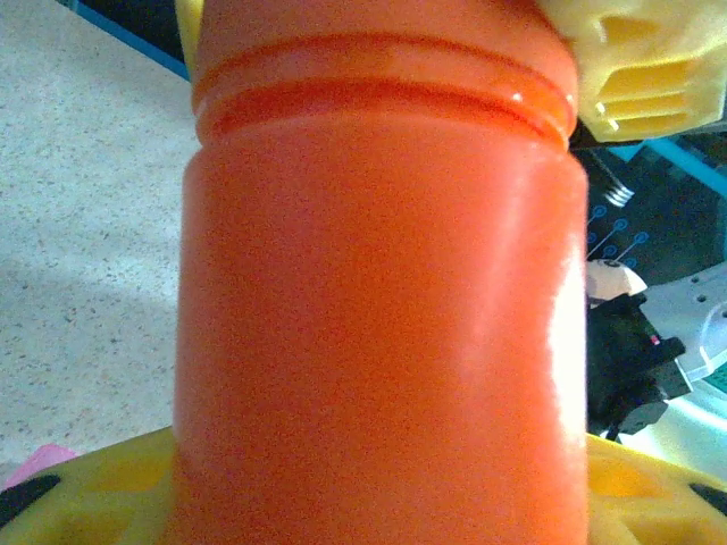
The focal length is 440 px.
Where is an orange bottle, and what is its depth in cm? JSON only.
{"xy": [379, 360], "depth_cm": 4.3}
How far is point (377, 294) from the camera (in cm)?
4.3
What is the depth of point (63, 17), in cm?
55.9
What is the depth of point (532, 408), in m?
0.046
